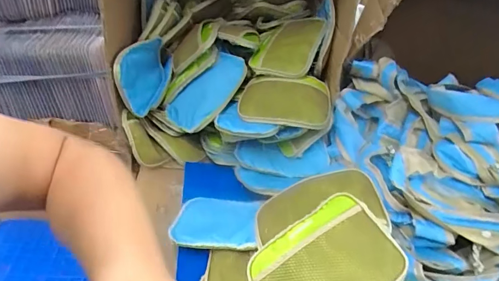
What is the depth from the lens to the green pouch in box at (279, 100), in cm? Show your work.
Edge pixels: (237, 104), (332, 104)
Real size across the view: about 19.6 cm
Size in pixels = 332 - 237 = 95 px
Focal length: about 380 px
Distance from the camera = focal length * real size / size in pixels = 380 * 19.6 / 95 = 78.4 cm
